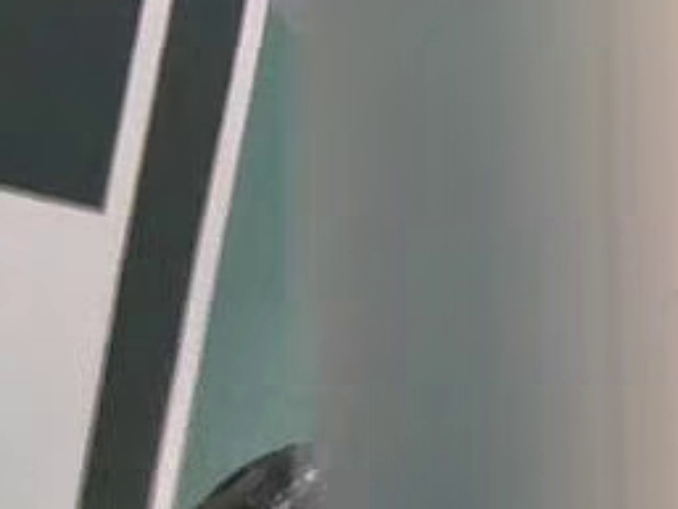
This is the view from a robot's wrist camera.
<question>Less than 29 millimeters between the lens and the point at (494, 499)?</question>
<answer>no</answer>
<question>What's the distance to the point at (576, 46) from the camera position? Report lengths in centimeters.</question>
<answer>6.5 centimeters</answer>
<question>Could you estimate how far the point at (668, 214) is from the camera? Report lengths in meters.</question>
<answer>0.065 meters</answer>
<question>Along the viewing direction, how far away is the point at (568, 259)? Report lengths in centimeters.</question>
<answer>6.4 centimeters</answer>
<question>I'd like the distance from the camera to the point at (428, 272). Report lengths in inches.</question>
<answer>2.6 inches</answer>
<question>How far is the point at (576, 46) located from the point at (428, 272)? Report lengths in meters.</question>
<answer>0.016 meters</answer>
